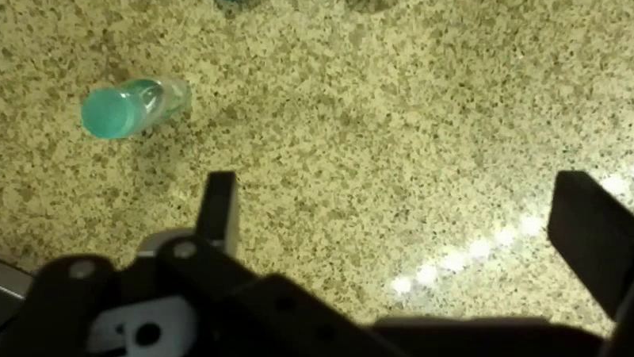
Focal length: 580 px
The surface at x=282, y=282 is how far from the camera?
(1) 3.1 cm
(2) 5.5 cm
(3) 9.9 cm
3

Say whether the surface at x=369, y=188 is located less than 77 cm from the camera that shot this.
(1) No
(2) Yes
2

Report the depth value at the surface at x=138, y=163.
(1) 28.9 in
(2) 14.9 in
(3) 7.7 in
2

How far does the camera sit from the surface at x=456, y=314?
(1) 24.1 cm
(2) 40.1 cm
2

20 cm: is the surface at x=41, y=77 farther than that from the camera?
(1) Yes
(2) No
1

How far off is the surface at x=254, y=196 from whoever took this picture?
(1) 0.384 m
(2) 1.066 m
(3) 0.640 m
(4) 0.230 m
1

